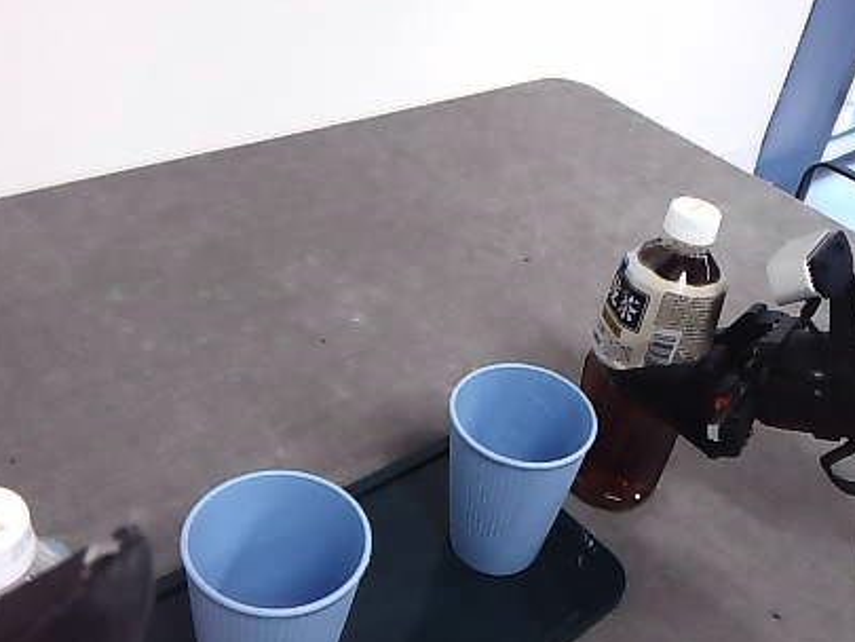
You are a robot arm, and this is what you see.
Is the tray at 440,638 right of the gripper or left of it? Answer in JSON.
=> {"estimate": "left"}
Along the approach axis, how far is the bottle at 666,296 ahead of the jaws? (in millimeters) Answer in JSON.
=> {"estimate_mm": 408}
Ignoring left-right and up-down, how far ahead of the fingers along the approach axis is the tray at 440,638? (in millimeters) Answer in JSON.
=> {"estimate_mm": 334}
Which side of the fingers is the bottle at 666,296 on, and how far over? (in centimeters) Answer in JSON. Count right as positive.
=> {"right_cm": 8.7}
